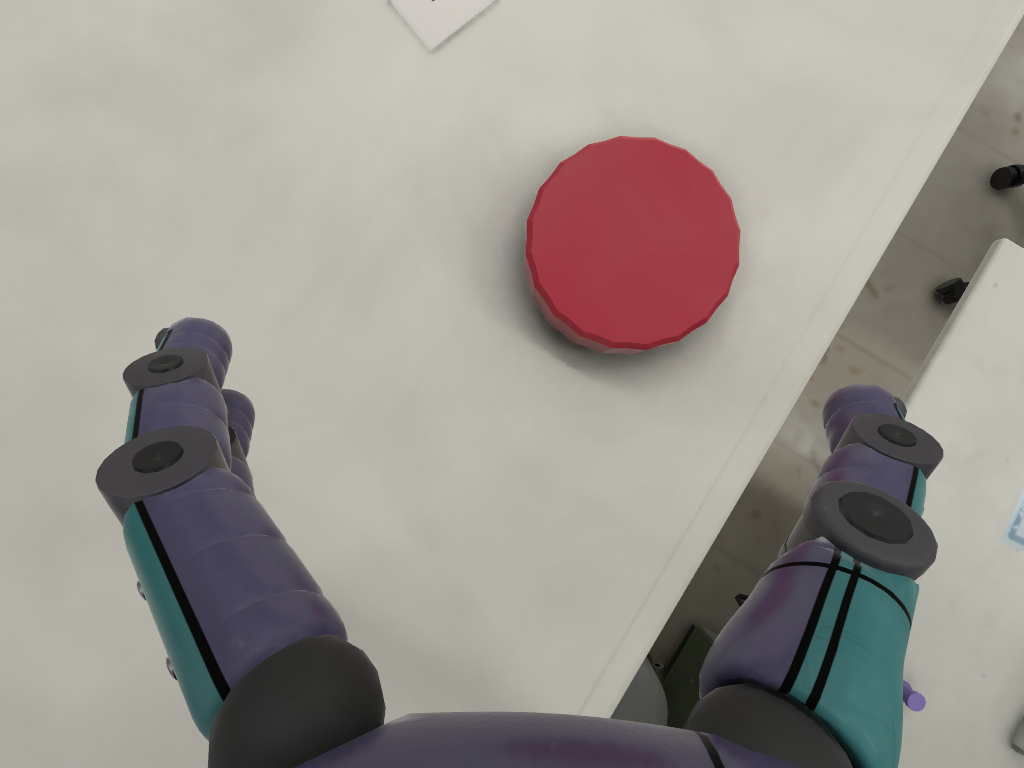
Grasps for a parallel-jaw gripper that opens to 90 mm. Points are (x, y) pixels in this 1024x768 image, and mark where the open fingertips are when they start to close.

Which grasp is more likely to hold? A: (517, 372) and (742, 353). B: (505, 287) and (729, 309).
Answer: B

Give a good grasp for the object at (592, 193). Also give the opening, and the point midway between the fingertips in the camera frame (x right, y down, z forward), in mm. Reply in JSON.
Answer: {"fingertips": [[535, 183], [709, 325]], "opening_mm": 90, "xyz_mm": [44, -52, 190]}

